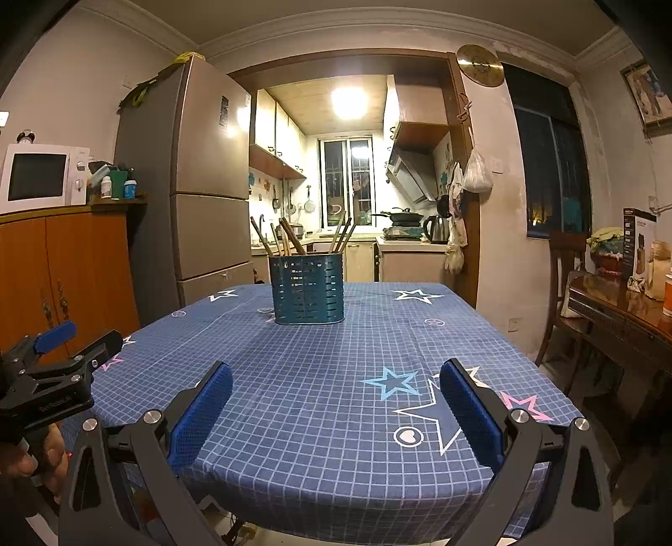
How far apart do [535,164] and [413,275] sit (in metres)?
1.210

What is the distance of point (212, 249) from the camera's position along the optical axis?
107.5cm

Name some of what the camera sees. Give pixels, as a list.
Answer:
- dark wooden side table (622, 311)

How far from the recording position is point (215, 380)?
96 millimetres

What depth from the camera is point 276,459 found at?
18.6 cm

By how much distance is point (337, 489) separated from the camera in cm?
15.3

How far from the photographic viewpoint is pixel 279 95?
2036mm

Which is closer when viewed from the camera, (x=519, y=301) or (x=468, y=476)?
(x=468, y=476)

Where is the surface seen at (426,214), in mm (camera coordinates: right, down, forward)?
(935, -730, 2473)

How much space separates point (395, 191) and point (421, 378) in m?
3.406

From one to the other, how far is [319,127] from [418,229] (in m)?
2.108

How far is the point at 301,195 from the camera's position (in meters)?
3.513

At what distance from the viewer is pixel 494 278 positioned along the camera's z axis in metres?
1.352

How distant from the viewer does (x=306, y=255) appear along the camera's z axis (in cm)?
49.5

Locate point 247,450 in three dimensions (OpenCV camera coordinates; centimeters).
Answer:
(-8.0, 15.1, 19.3)

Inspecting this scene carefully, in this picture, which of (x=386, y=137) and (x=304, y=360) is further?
(x=386, y=137)

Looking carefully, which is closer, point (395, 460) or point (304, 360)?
point (395, 460)

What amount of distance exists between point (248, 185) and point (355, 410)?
1384 mm
